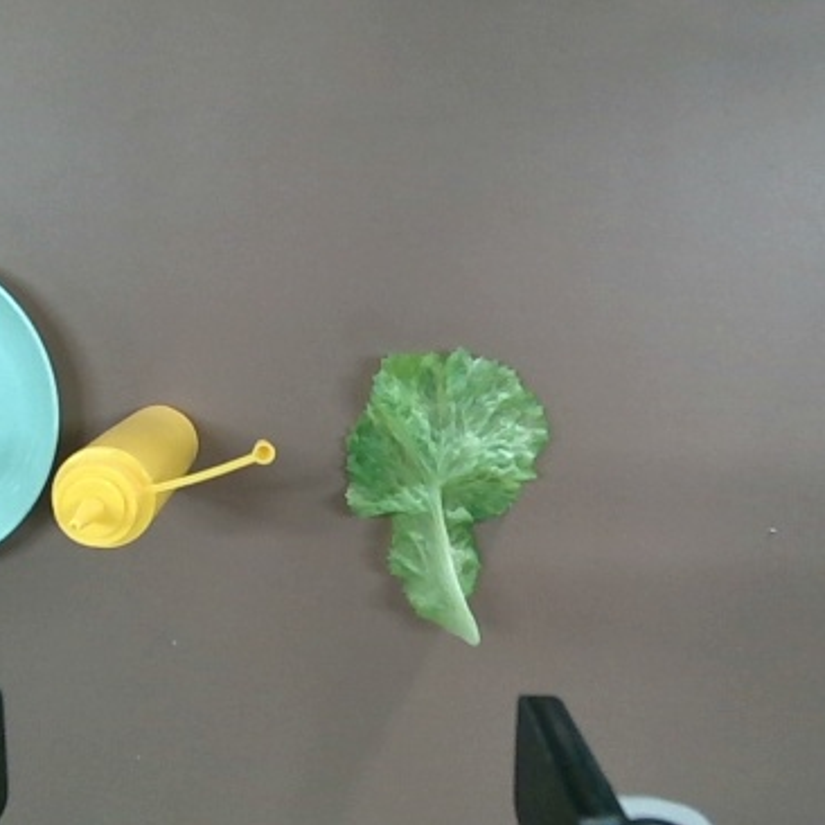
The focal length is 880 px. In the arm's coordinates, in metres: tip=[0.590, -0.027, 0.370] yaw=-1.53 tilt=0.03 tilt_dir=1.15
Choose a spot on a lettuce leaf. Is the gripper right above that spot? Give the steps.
Lettuce leaf: pixel (445, 458)
Spot straight below the gripper: (316, 432)
Offset right in the image ≈ 0.076 m
Offset up in the image ≈ -0.014 m
Image right, in the arm's axes = (cos(yaw), sin(yaw)) = (cos(-1.53), sin(-1.53)) = (0.041, -0.999)
Image up, in the arm's axes = (-sin(yaw), cos(yaw)) = (0.999, 0.041)
Move = offset right × image right + offset up × image up = 0.076 × (0.041, -0.999) + (-0.014) × (0.999, 0.041) = (-0.011, -0.076) m
New position = tip + move = (0.590, -0.027) + (-0.011, -0.076) = (0.579, -0.103) m
Length of the move = √((-0.011)² + (-0.076)²) = 0.077 m
Lined up (within 0.02 m)? 0.077 ≥ 0.02, so no
